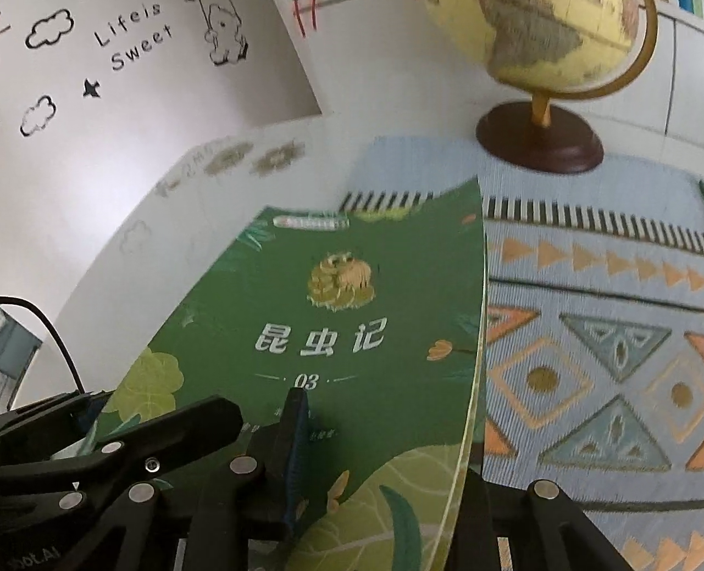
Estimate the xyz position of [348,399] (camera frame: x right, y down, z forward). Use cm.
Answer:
(-0.1, 4.2, 12.0)

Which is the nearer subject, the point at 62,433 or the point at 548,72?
the point at 62,433

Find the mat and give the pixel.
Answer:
[608,365]

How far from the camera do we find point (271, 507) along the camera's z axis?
0.063 metres

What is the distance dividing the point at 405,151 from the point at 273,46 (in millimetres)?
2128

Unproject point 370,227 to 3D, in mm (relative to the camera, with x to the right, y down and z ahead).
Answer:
(11, -36, 207)

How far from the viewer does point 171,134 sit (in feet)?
4.228

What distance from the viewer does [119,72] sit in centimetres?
96.1

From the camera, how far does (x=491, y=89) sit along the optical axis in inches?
13.51

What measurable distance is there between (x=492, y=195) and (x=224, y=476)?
262mm

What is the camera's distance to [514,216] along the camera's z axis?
0.760 feet

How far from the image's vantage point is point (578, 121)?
0.265m

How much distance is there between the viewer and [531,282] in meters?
0.193

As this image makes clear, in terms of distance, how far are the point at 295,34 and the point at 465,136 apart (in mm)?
260

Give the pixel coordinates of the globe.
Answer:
(531, 3)

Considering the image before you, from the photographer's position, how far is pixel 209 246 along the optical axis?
0.322 meters

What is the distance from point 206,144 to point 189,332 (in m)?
0.521

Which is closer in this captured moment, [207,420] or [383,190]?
[207,420]

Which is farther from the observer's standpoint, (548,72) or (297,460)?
(548,72)
